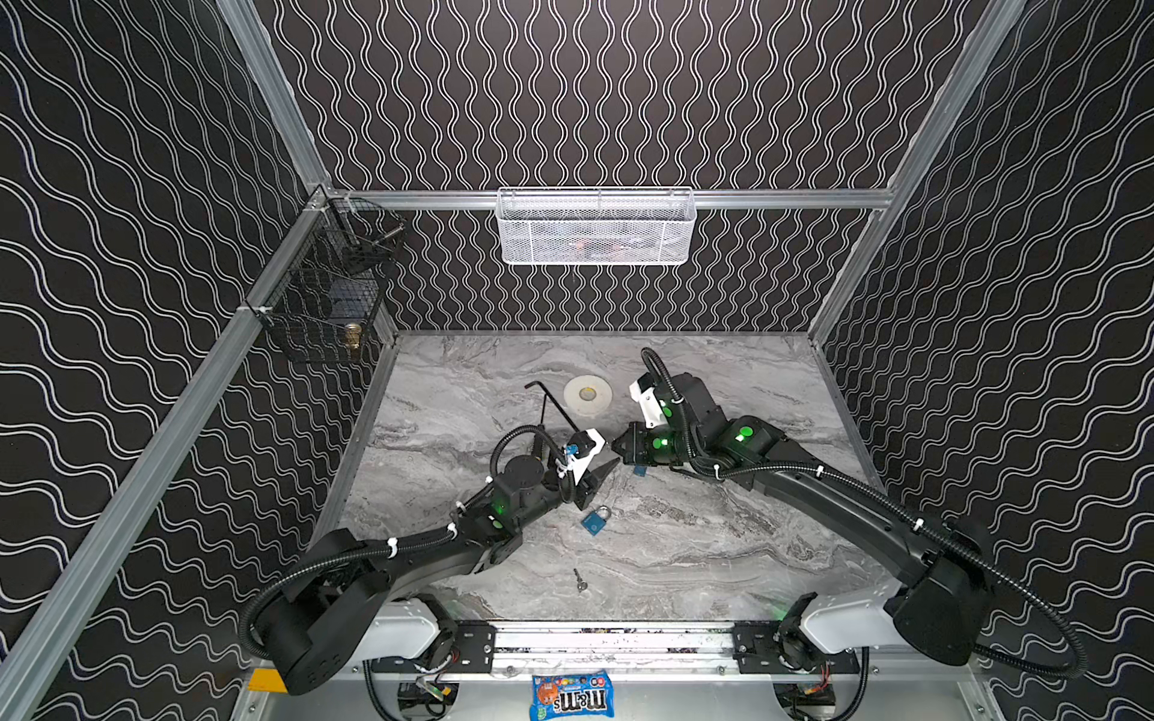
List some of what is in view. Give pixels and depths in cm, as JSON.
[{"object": "white tape roll", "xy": [588, 396], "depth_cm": 108.8}, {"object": "large blue padlock", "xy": [596, 520], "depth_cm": 88.9}, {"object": "brass padlock in basket", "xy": [352, 329], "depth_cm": 82.3}, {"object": "aluminium base rail", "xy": [522, 649], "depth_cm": 77.0}, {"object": "black wire basket", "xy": [324, 306], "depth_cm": 95.2}, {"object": "white wire basket", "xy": [618, 228], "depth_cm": 61.7}]
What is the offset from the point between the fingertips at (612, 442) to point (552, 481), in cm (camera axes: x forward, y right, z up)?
-7.5, -9.9, -5.1
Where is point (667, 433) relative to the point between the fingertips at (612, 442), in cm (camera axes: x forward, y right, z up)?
-12.1, 7.2, 2.9
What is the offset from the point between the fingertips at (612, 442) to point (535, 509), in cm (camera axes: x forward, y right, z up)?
-9.5, -12.3, -8.9
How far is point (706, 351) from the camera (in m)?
1.19
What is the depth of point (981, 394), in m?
0.73
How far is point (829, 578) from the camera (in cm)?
83.6
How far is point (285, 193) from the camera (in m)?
0.84
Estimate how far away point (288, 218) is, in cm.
84.6
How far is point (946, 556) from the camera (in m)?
0.47
